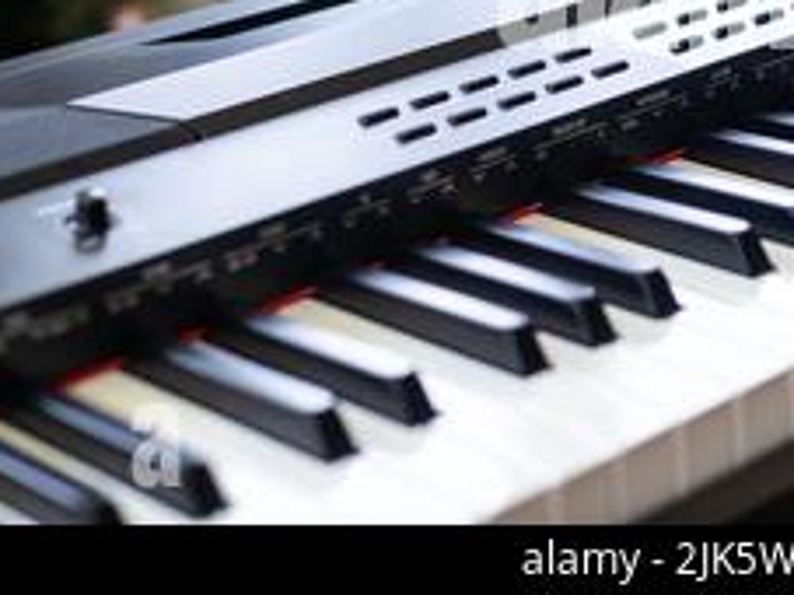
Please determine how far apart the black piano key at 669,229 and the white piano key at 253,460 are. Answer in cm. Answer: 16.9 centimeters
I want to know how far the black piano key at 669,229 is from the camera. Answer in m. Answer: 1.153 meters
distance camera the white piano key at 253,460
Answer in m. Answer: 1.068 meters
